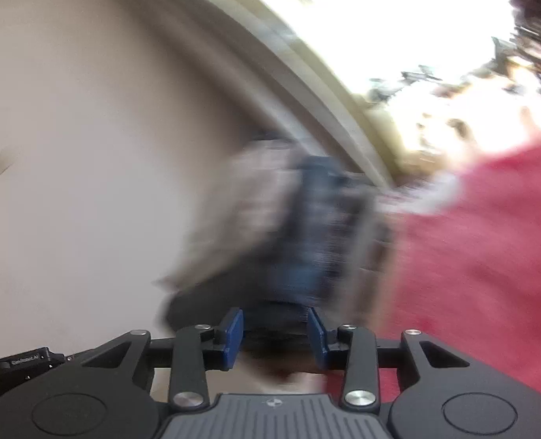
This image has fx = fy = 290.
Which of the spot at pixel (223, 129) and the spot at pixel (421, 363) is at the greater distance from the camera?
spot at pixel (223, 129)
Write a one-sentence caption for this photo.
A black gripper hovers near a blurry stack of dark and grey fabric beside a red cloth.
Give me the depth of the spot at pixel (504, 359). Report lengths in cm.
14.1
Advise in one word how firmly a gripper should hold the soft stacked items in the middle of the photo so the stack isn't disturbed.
Gently
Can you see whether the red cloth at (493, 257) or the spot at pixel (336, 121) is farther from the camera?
spot at pixel (336, 121)
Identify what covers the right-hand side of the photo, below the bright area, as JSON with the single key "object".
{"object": "red cloth"}
